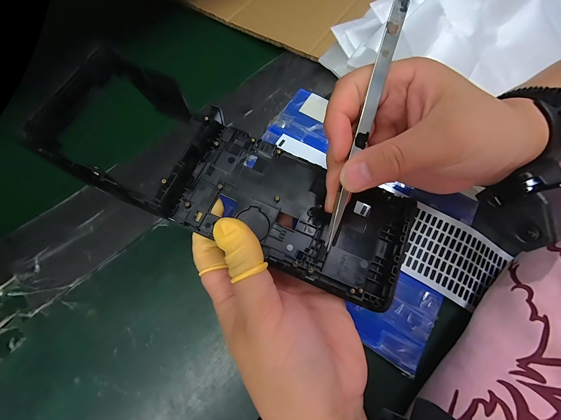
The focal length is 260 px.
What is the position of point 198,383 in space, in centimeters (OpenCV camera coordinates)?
(-6.1, 12.8, 19.2)

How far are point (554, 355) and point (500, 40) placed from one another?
279mm

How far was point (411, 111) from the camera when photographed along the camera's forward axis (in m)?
0.135

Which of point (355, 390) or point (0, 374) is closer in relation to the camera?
point (355, 390)

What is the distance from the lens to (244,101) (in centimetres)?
28.6

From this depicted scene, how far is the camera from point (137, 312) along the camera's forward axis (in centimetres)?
20.9

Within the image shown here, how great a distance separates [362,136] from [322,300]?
9.5 centimetres

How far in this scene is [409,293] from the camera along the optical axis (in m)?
0.211

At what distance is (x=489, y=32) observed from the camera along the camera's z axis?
0.250m

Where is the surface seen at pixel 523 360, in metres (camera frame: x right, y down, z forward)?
(0.132, 0.082, 0.142)

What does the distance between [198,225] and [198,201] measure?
1.6cm

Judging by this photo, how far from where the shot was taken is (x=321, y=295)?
0.512 ft

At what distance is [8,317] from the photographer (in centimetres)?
20.4

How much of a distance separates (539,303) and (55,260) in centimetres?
35.2

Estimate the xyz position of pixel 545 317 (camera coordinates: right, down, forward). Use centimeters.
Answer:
(15.2, 6.2, 14.9)

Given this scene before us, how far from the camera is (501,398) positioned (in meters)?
0.134

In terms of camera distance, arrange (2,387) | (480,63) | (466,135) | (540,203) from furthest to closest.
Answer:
(480,63)
(2,387)
(540,203)
(466,135)

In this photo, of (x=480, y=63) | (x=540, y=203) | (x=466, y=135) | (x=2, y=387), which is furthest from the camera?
(x=480, y=63)

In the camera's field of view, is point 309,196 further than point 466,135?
Yes

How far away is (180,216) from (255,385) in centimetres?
9.9

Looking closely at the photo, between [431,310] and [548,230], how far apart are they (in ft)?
0.315

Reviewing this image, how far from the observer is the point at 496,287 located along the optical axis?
7.35 inches

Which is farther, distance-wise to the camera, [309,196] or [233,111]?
[233,111]
